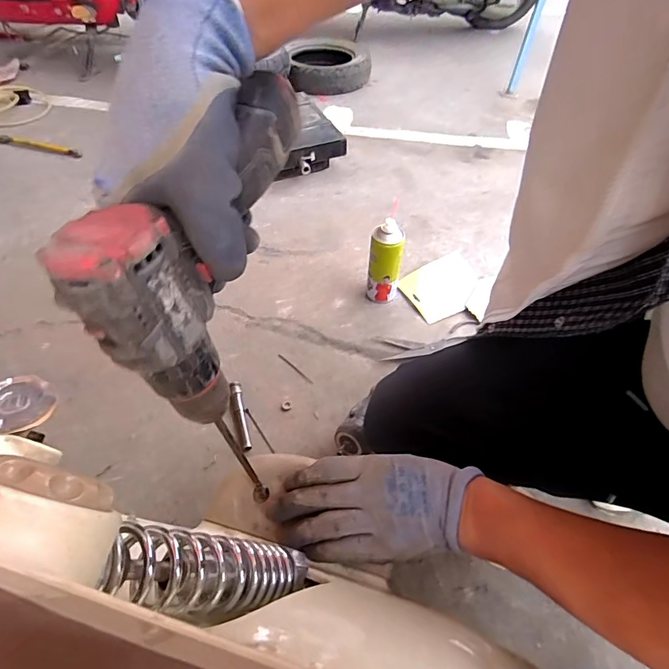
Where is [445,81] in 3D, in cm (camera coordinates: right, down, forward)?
(39.5, -89.7, 155.6)

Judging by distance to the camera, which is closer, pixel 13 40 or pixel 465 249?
pixel 465 249

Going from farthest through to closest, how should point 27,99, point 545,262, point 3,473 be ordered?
point 27,99 > point 545,262 > point 3,473

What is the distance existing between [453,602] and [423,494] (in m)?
0.30

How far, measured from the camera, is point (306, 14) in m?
0.26

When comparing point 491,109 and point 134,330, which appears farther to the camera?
point 491,109

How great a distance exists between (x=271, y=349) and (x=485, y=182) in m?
0.79

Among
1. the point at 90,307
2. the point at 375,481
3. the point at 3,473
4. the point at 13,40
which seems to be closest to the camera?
the point at 3,473

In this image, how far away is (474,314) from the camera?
0.89 m

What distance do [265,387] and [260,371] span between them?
0.124ft

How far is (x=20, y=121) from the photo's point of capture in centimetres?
136.4

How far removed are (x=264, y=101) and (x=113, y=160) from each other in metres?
1.18

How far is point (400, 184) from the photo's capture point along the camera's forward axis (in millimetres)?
1222

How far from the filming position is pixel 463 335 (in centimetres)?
85.2

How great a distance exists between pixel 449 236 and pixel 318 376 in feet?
1.67

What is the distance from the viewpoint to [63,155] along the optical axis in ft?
4.15

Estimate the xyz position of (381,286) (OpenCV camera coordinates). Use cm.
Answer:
(9.7, -9.8, 89.9)

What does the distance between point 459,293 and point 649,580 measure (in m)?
0.71

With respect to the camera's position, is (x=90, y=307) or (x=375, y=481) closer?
(x=90, y=307)

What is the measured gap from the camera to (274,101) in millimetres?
286

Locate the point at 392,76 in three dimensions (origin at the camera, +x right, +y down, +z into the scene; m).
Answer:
(0.207, -0.924, 1.575)

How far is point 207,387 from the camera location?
276mm

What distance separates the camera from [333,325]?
0.89 meters
